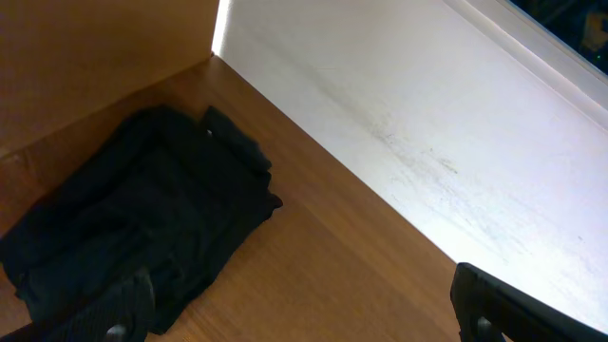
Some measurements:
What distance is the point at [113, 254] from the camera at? 37.4 cm
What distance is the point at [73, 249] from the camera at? 36.6 cm
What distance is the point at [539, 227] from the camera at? 51.0 cm
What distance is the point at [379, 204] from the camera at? 66.7 cm
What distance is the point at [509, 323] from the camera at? 7.0 cm
